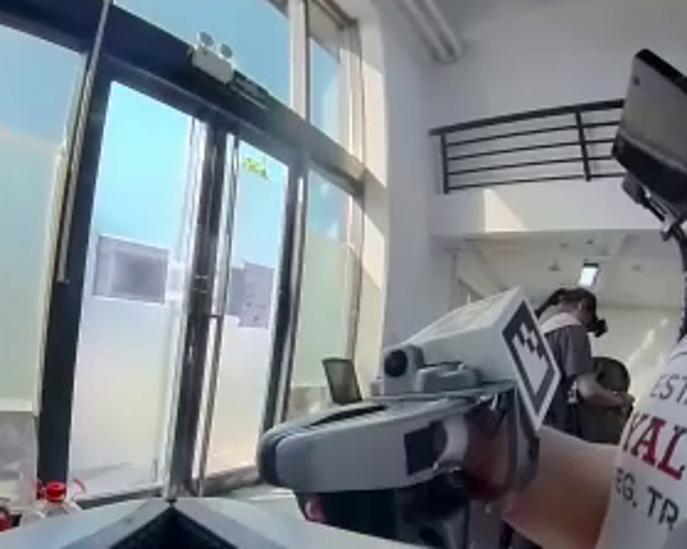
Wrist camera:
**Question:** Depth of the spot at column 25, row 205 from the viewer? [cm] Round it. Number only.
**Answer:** 122

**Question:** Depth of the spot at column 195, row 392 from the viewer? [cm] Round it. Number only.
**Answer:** 196

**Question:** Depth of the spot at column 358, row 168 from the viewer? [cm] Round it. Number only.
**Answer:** 361

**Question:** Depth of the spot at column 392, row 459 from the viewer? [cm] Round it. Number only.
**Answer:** 17

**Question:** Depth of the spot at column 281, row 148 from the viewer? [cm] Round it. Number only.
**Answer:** 271

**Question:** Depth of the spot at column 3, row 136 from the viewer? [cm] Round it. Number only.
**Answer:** 114

